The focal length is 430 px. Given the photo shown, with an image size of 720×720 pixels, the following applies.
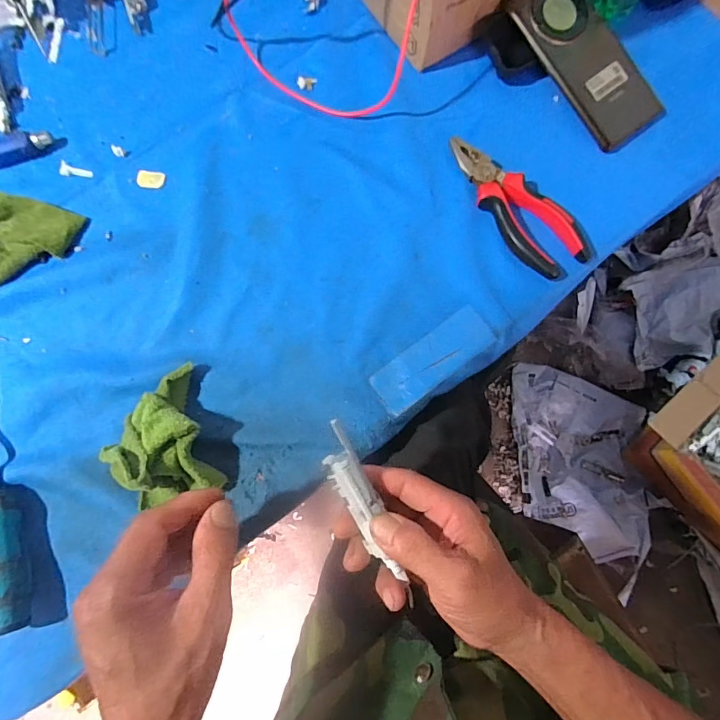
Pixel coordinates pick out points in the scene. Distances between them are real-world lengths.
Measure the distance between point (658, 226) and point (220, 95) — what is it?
74.8cm

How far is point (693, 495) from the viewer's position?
2.459 ft

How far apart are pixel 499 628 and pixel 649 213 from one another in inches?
15.12

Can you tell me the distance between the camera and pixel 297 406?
36.9 cm

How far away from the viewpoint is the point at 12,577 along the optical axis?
32.8cm

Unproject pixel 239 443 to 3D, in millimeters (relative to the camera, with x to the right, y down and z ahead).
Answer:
(-99, 69, 361)

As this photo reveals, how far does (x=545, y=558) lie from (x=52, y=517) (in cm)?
44.3

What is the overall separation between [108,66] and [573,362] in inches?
37.55

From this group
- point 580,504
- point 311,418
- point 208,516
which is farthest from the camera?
point 580,504

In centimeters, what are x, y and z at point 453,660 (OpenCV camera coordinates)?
(7.5, 24.1, 33.1)

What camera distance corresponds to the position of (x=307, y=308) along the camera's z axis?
0.39 metres

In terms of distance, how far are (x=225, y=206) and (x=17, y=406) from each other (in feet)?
0.81

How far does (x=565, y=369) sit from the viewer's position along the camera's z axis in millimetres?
991

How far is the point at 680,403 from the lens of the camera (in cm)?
76.3

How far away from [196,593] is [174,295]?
0.834 feet

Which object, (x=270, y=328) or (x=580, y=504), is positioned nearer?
(x=270, y=328)

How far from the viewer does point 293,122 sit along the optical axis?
0.44 meters

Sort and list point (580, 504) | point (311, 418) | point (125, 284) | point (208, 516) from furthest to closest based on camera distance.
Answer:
1. point (580, 504)
2. point (125, 284)
3. point (311, 418)
4. point (208, 516)

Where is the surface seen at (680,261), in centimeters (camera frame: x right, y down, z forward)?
(61.5, -18.7, 80.6)

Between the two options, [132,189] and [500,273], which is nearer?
[500,273]

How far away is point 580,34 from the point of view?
1.346 feet

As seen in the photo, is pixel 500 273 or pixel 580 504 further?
pixel 580 504

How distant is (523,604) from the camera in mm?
262
